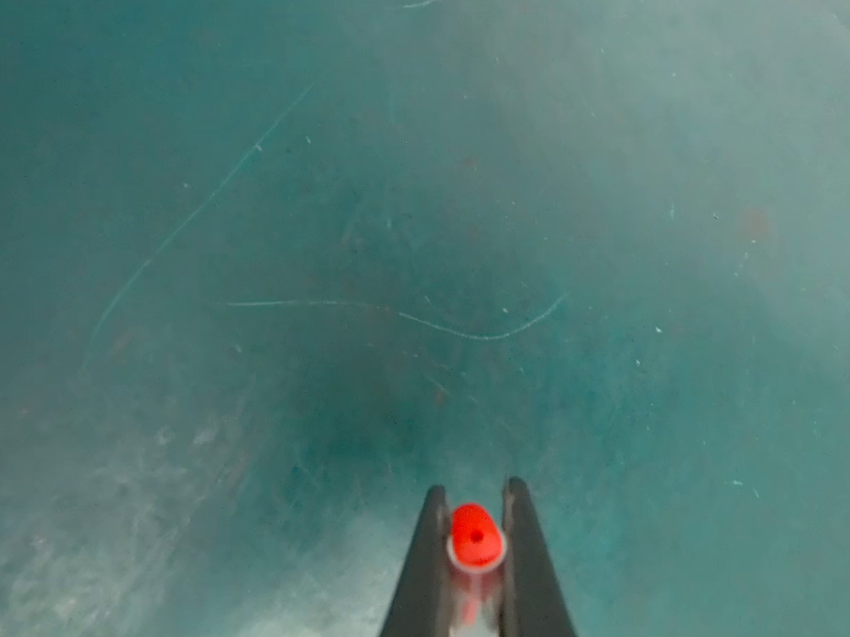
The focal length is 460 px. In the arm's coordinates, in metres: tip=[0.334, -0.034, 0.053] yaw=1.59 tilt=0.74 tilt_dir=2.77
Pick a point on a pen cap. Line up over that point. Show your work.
Pen cap: pixel (476, 538)
Spot straight below the gripper: (418, 471)
Offset right in the picture ≈ -0.005 m (measured in the arm's xy plane; from this camera angle, the point appears right of the landing spot)
Offset up in the picture ≈ 0.002 m
Picture right, in the arm's axes = (cos(yaw), sin(yaw)) = (cos(1.59), sin(1.59)) = (-0.019, 1.000)
Picture up, in the arm's axes = (-sin(yaw), cos(yaw)) = (-1.000, -0.019)
Move = offset right × picture right + offset up × picture up = -0.005 × (-0.019, 1.000) + 0.002 × (-1.000, -0.019) = (-0.002, -0.005) m
Goal = tip + move = (0.334, -0.034) + (-0.002, -0.005) = (0.332, -0.039) m
Length of the move = √((-0.002)² + (-0.005)²) = 0.005 m
Lined up to begin with (within 0.02 m)? 0.005 < 0.02, so yes
